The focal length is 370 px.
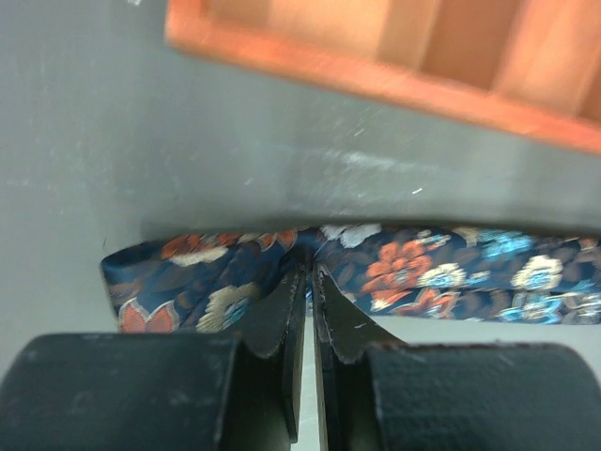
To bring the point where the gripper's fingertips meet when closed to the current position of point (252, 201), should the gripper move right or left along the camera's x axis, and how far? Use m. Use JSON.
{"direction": "left", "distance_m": 0.023}

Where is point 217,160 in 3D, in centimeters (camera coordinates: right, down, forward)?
(-3.4, -2.5, 14.1)

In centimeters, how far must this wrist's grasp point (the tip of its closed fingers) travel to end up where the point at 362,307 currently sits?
3.5

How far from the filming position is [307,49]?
0.089 metres

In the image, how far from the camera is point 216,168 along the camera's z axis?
142 mm

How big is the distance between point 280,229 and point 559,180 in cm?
14.3

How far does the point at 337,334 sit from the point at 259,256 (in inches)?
2.33

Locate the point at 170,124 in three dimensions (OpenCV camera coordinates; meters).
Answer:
(-0.049, -0.037, 0.133)

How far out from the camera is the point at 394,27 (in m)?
0.136

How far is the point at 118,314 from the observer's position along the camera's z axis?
12.1cm

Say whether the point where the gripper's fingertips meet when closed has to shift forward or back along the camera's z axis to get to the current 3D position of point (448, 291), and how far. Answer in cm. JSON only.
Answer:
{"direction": "forward", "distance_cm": 2.9}

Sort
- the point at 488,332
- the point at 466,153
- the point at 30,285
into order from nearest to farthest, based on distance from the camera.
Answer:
1. the point at 30,285
2. the point at 466,153
3. the point at 488,332

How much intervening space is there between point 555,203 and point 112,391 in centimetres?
21.5

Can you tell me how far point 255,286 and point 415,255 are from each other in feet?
0.237

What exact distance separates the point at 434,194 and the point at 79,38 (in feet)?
0.491

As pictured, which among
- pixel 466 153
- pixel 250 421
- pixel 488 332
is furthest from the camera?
pixel 488 332

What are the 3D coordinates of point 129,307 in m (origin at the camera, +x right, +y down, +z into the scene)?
(-0.058, 0.027, 0.120)

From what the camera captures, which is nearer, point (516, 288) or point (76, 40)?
point (76, 40)

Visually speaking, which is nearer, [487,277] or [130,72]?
[130,72]

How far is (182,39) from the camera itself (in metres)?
0.083

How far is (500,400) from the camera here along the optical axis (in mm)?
30

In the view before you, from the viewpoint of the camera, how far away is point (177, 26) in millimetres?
82

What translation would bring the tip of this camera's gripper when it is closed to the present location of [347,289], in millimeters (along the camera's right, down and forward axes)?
(17, 8, 9)

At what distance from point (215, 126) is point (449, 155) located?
102mm

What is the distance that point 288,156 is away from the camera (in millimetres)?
147

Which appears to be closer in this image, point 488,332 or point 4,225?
point 4,225

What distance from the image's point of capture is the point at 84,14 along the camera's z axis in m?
0.116
